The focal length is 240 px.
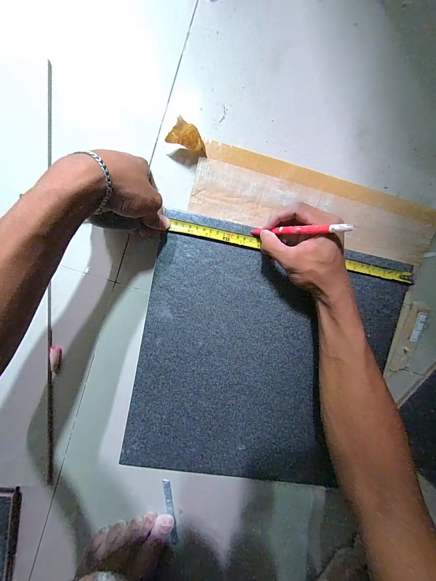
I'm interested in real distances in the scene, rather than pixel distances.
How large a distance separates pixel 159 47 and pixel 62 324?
1.348 feet

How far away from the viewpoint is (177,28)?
1.052 ft

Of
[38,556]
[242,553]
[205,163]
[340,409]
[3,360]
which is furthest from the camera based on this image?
[242,553]

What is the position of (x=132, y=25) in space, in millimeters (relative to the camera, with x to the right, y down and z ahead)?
(-115, -354, 319)

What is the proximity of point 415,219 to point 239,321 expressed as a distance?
1.029 feet

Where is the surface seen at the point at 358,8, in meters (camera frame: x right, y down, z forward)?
(0.196, -0.396, 0.335)

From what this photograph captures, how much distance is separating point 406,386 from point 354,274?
0.741 feet

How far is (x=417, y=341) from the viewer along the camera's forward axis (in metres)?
0.401

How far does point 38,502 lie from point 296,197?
61.6cm

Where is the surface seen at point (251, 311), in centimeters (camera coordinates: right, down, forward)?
(5.1, 3.2, 36.5)

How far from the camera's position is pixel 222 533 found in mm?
426

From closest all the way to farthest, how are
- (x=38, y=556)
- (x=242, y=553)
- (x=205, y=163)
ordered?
(x=205, y=163), (x=38, y=556), (x=242, y=553)

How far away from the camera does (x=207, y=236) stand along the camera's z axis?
13.56 inches

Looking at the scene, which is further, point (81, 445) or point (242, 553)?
point (242, 553)

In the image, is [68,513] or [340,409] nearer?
[340,409]

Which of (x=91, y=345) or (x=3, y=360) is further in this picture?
(x=91, y=345)

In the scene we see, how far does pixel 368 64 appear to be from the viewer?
0.346 m

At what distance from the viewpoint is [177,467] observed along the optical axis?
0.380 metres

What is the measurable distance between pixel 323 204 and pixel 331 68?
19.0 centimetres

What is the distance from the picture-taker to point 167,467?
37.8cm

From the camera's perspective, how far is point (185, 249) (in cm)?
34.5

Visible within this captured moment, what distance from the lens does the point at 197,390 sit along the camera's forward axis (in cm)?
36.9

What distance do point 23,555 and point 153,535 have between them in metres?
0.203
